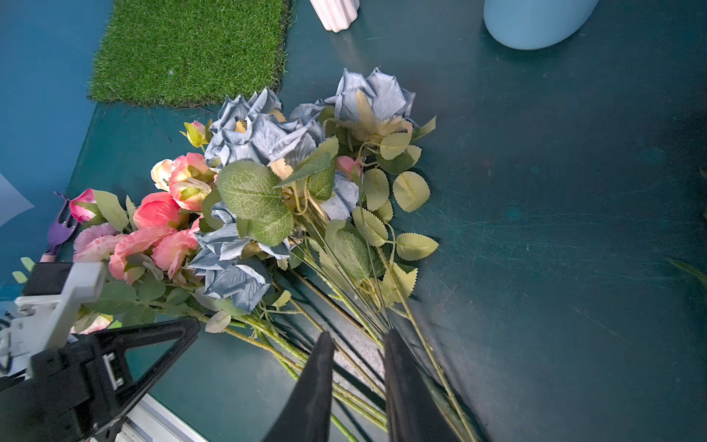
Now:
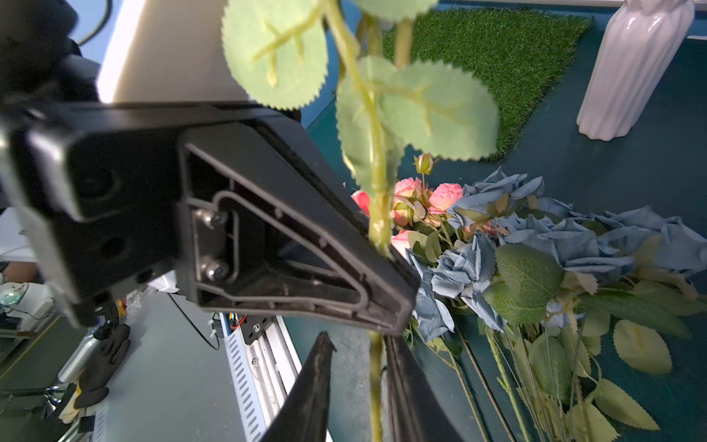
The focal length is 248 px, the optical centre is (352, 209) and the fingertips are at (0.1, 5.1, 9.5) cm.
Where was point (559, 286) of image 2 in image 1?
[278, 185]
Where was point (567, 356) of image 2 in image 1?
[362, 237]
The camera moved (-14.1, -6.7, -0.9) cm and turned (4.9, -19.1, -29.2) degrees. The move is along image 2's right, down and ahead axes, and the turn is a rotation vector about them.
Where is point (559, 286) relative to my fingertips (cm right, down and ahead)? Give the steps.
Same point in image 1: (278, 185)
Lens distortion: small
Corrected for the turn = (278, 185) rotated by (-4.9, 19.1, 29.2) degrees = (374, 195)
Parallax in x = 374 - 559 = -185 px
Pixels from centre = 374 - 352 = 22 px
Depth = (focal length * move right - pixels from centre * move ahead) / parallax = (248 * (-14.1) - 22 * (-0.9)) / (-185) = (-3496.8 - (-19.8)) / (-185) = -3477 / (-185) = 18.8 cm
Right of the camera ~ 15.7 cm
Down from the camera ~ 5.5 cm
From the fingertips = (right, down, depth) - fingertips = (15.7, 5.5, 18.8) - (0.1, 5.1, 9.5) = (15.6, 0.4, 9.3) cm
Would closing now pinch that exact spot? no
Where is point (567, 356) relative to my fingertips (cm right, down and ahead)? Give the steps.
Same point in image 1: (362, 237)
Lens distortion: small
Corrected for the turn = (362, 237) rotated by (-4.9, 19.1, 29.2) degrees = (424, 284)
Parallax in x = 424 - 567 = -143 px
Pixels from centre = 424 - 352 = 72 px
Depth = (focal length * move right - pixels from centre * move ahead) / parallax = (248 * (-14.1) - 72 * (-0.9)) / (-143) = (-3496.8 - (-64.8)) / (-143) = -3432 / (-143) = 24.0 cm
Right of the camera ~ 20.9 cm
Down from the camera ~ 13.4 cm
From the fingertips = (right, down, depth) - fingertips = (20.9, 13.4, 24.0) - (0.1, 5.1, 9.5) = (20.8, 8.3, 14.5) cm
Would closing now pinch that exact spot? no
